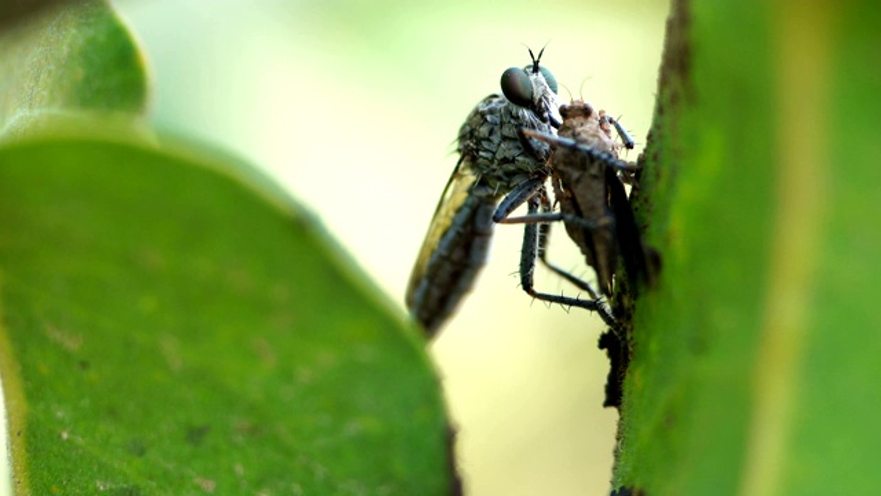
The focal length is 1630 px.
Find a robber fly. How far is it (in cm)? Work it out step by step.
Pixel: (483, 193)
Edges: (431, 334), (541, 53)
Span in the image = sqrt((541 - 431)^2 + (334 - 53)^2) = 302 px
True span: about 1.8 cm
Distance = focal length * true span / span in the image = 1630 * 1.8 / 302 = 9.7 cm
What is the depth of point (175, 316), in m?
0.047
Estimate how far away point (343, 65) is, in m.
0.085
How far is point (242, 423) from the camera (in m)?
0.049
